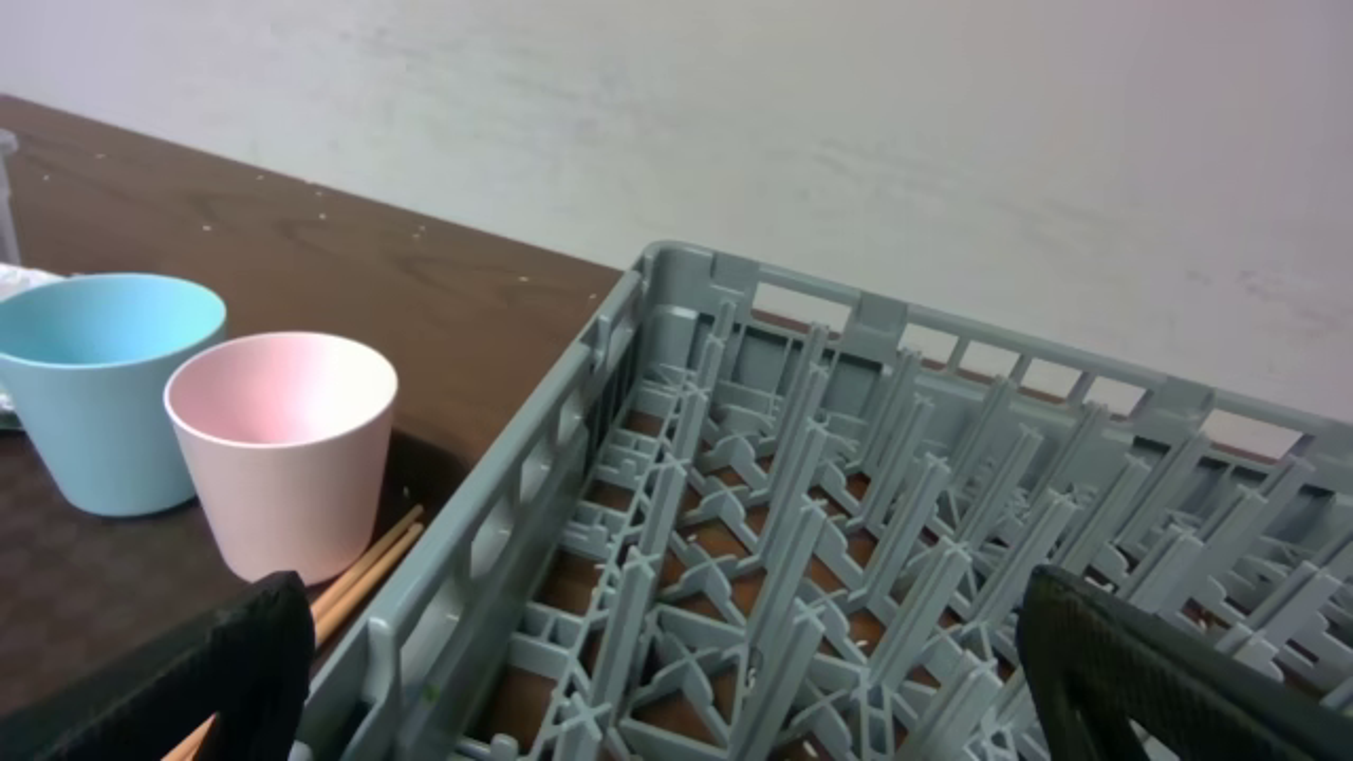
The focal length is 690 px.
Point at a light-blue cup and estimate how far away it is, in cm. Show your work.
Pixel: (100, 330)
Edge pixels: (113, 275), (113, 514)
Size in the image = 514 - 275 = 239 px
Actual size ≈ 10.1 cm
Distance from the camera = focal length × actual size / size in the image = 690 × 10.1 / 239 = 29.2 cm
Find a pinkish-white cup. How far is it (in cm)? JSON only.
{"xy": [280, 400], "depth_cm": 28.5}
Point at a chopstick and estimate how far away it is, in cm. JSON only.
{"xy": [335, 603], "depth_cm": 27.3}
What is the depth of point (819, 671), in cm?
28.4
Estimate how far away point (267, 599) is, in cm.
8.2
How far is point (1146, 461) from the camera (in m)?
0.43
